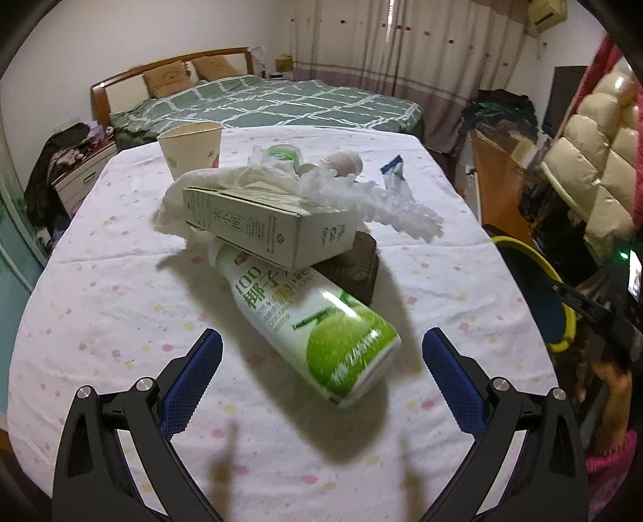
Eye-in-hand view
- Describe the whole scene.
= A gripper with two black fingers and blue pads reaches toward a table covered with a white patterned cloth. On the table are a cup, a small box, a green-and-white bottle lying on its side, clear plastic wrapping and a few other small items. Behind it is a bedroom with a bed, patterned curtains, a nightstand piled with dark cloth and a cluttered area on the right.
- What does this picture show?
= It shows a gripper in front of a cloth-covered table holding a few household items, in a bedroom.
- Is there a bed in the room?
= Yes, there is.
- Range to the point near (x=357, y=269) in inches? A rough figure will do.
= 7
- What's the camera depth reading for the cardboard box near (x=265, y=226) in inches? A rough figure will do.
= 5
